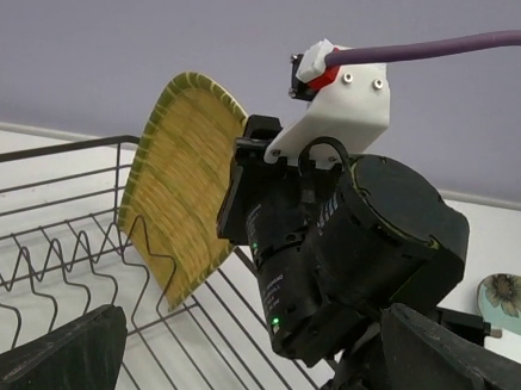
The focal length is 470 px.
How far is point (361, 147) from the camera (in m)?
0.279
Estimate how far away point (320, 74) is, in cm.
25.0
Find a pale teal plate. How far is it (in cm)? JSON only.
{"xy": [519, 305], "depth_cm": 71.1}
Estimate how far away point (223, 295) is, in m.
0.559
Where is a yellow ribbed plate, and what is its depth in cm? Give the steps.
Pixel: (177, 184)
Edge pixels: (168, 300), (193, 73)
Apparent size = √((193 - 168)² + (300 - 73)²) = 228 px
Actual size ≈ 22.0 cm
Depth = focal length · actual size / apparent size = 470 · 22.0 / 228 = 45.4 cm
